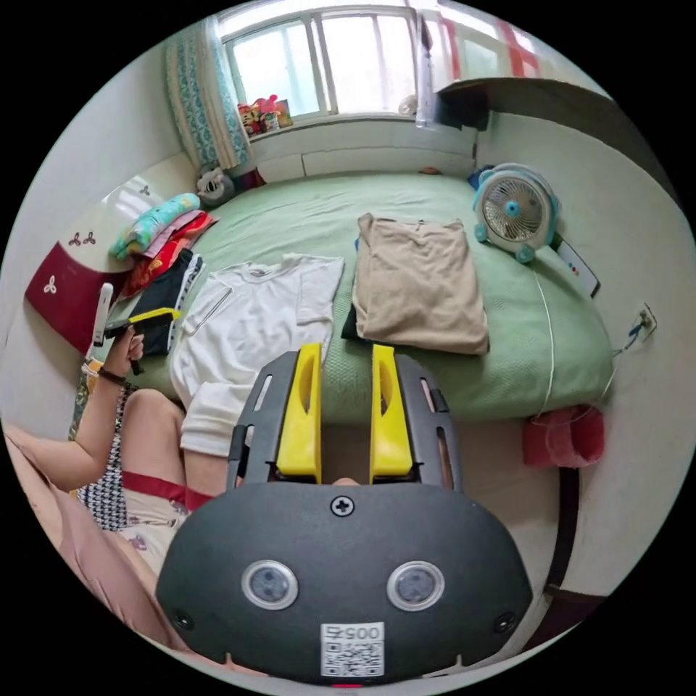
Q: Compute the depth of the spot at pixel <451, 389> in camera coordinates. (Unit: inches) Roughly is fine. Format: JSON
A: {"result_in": 14}
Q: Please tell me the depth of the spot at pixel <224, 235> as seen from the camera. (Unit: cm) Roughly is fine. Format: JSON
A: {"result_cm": 79}
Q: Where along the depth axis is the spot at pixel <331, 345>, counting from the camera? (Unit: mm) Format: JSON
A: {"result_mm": 403}
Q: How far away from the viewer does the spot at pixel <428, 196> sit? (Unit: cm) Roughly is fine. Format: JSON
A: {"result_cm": 79}
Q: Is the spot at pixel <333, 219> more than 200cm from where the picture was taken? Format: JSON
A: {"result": false}
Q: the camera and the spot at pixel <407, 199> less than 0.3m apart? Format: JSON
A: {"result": false}
